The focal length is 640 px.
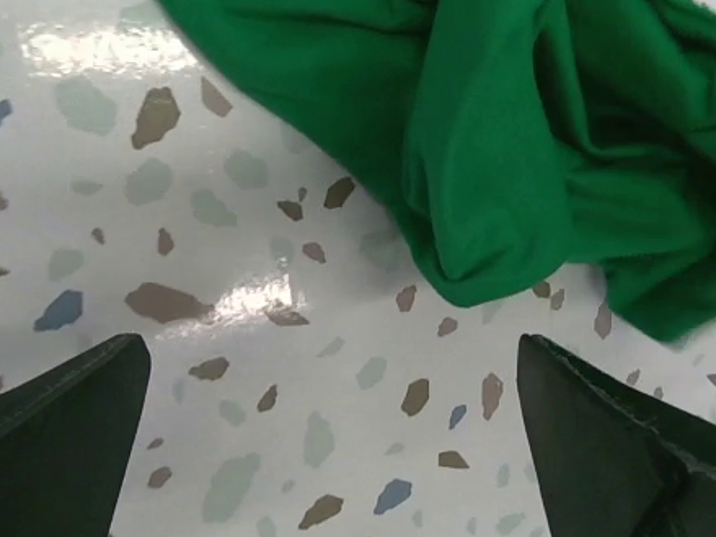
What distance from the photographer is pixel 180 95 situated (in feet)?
0.642

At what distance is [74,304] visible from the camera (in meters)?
0.193

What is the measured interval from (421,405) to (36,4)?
7.66 inches

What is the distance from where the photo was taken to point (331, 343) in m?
0.237

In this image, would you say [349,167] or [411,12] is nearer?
[411,12]

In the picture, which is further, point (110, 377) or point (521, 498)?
point (521, 498)

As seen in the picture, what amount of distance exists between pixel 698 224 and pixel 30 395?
227 millimetres

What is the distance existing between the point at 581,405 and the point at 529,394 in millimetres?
33

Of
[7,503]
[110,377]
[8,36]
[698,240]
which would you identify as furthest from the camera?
[698,240]

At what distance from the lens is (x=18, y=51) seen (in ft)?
0.570

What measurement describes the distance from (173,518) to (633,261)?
0.201 metres

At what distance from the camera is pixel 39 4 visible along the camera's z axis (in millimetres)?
174

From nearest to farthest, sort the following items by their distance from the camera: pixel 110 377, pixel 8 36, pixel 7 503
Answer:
pixel 7 503 → pixel 110 377 → pixel 8 36

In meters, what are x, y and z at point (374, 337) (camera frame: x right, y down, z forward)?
(0.006, 0.026, 0.245)

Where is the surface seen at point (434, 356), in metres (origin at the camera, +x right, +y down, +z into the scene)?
(0.031, 0.036, 0.260)

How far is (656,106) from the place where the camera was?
0.673 ft

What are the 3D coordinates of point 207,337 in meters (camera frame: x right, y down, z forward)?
(-0.050, 0.023, 0.215)

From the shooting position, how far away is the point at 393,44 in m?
0.196

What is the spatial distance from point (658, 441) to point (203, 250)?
0.513ft

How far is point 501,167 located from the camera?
193 millimetres

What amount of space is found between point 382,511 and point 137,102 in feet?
0.598

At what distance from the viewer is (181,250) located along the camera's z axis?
0.205 m

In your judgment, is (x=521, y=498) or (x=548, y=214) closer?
(x=548, y=214)
